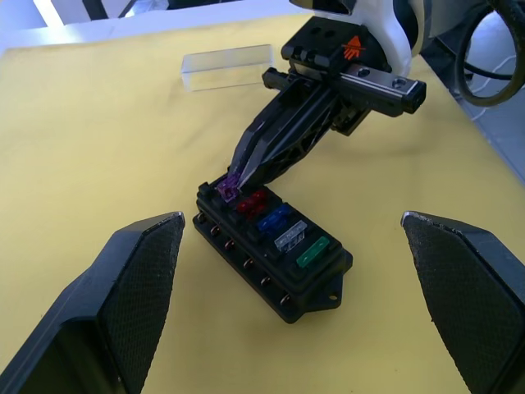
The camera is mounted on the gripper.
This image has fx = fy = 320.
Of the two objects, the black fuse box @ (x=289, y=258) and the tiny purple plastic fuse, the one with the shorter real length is the tiny purple plastic fuse.
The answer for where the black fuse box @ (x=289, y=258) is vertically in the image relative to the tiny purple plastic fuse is down.
